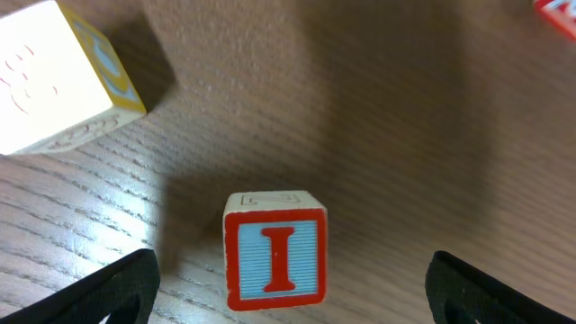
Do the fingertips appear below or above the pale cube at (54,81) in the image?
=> below
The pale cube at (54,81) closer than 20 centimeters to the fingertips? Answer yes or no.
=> yes
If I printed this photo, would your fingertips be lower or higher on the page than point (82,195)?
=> lower
